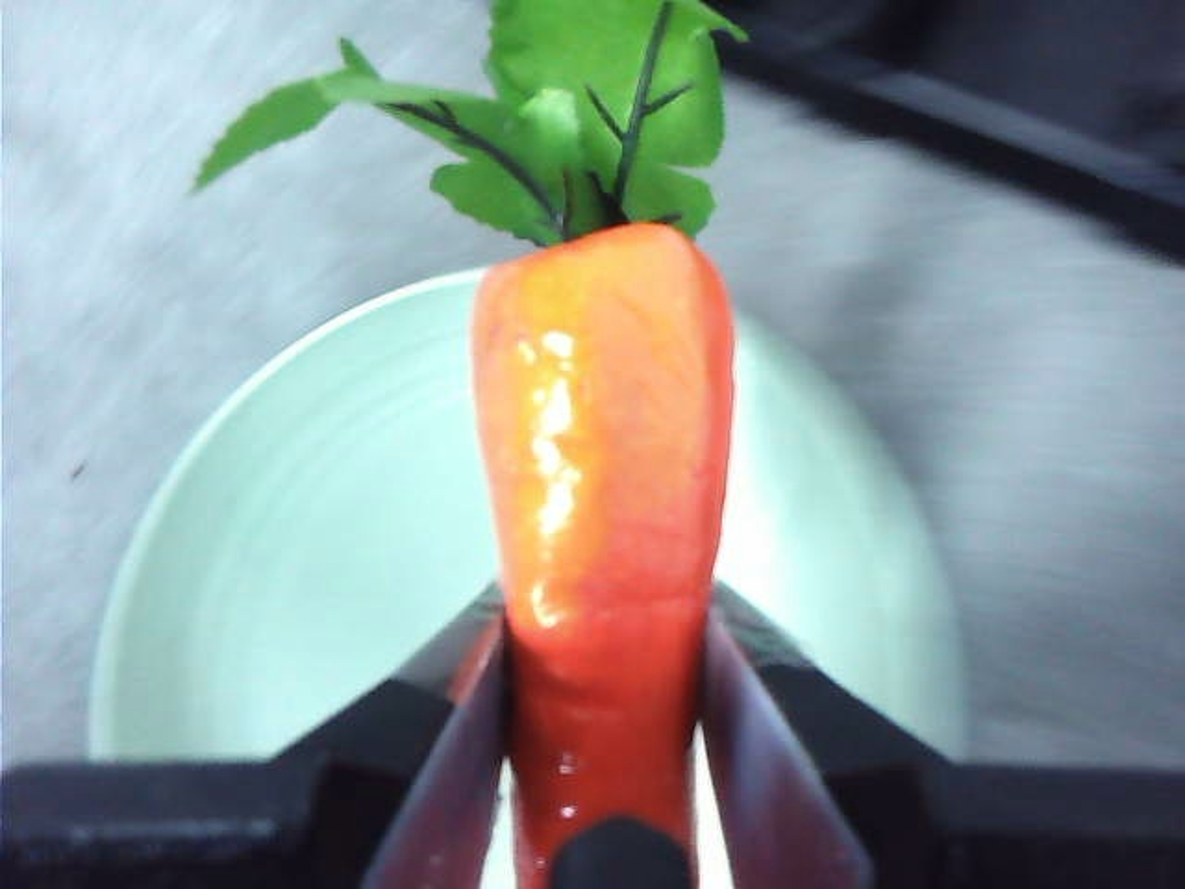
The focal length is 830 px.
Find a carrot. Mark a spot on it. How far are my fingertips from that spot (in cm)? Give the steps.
Where the fingertips would meet: at (606, 602), depth ≈ 13.4 cm
Carrot: at (602, 332), depth ≈ 11.5 cm
Ahead = object depth - fingertip depth = 11.5 - 13.4 = -1.9 cm
Right of the fingertips ≈ -0.1 cm
Down from the fingertips ≈ -4.1 cm
Total distance = √(ahead² + right² + down²) = √((-1.9)² + (-0.1)² + (-4.1)²) = 4.5 cm
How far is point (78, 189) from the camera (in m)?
0.321
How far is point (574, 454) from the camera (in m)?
0.116
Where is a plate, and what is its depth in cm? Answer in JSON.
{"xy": [315, 536], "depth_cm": 24.1}
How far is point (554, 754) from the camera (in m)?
0.123
